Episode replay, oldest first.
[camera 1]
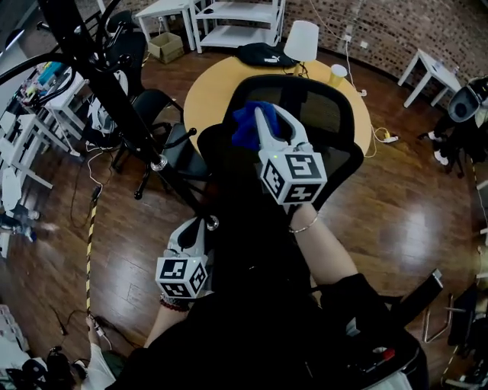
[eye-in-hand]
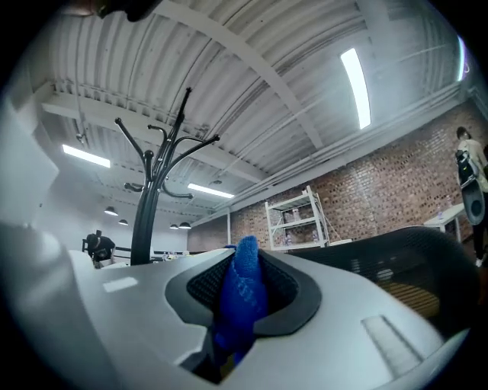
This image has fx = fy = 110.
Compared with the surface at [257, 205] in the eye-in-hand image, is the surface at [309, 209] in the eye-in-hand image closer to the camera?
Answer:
yes
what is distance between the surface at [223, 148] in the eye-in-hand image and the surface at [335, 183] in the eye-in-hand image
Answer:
about 245 centimeters
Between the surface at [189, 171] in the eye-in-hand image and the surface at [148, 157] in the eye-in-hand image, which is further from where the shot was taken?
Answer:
the surface at [189, 171] in the eye-in-hand image
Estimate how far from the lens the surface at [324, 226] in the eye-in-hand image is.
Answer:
about 200 centimeters
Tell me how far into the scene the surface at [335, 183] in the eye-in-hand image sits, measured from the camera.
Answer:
about 204 centimeters
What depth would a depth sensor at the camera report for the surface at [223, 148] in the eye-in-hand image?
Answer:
about 229 centimeters
